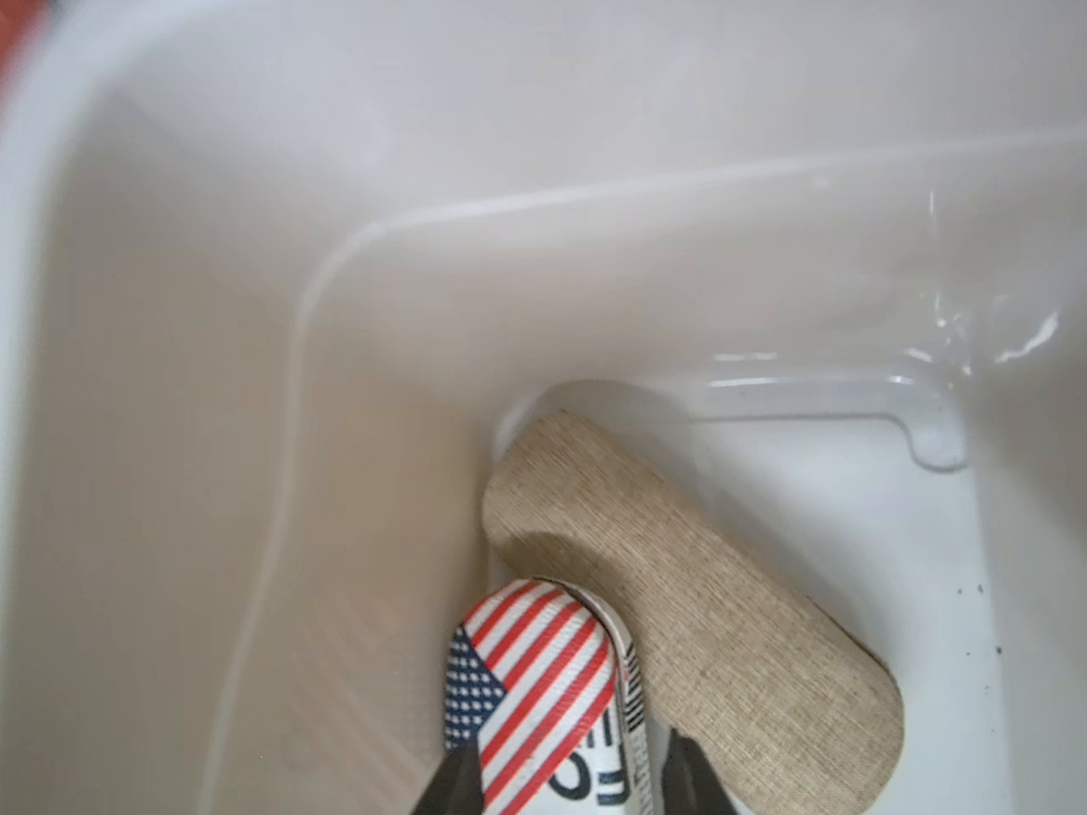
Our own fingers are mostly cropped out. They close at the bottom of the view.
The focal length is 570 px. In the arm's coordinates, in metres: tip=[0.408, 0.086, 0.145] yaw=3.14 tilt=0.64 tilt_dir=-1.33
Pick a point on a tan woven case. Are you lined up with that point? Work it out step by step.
Tan woven case: pixel (700, 634)
Where the gripper would land if lowered vertically: (607, 678)
Gap right in the picture ≈ 0.029 m
Gap up in the picture ≈ 0.011 m
Picture right, in the arm's axes = (cos(yaw), sin(yaw)) = (cos(3.14), sin(3.14)) = (-1.000, 0.002)
Picture up, in the arm's axes = (-sin(yaw), cos(yaw)) = (-0.002, -1.000)
Move = gap right × picture right + gap up × picture up = 0.029 × (-1.000, 0.002) + 0.011 × (-0.002, -1.000) = (-0.029, -0.011) m
New position = tip + move = (0.408, 0.086) + (-0.029, -0.011) = (0.379, 0.075) m
Length of the move = √((-0.029)² + (-0.011)²) = 0.031 m
Lined up (within 0.02 m)? 0.031 ≥ 0.02, so no
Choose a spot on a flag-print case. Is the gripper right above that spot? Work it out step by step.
Flag-print case: pixel (541, 696)
Where the gripper would land if lowered vertically: (607, 678)
Gap right in the picture ≈ -0.020 m
Gap up in the picture ≈ -0.006 m
Picture right, in the arm's axes = (cos(yaw), sin(yaw)) = (cos(3.14), sin(3.14)) = (-1.000, 0.002)
Picture up, in the arm's axes = (-sin(yaw), cos(yaw)) = (-0.002, -1.000)
Move = gap right × picture right + gap up × picture up = -0.020 × (-1.000, 0.002) + (-0.006) × (-0.002, -1.000) = (0.020, 0.006) m
New position = tip + move = (0.408, 0.086) + (0.020, 0.006) = (0.428, 0.092) m
Length of the move = √(0.020² + 0.006²) = 0.021 m
Lined up (within 0.02 m)? 0.021 ≥ 0.02, so no
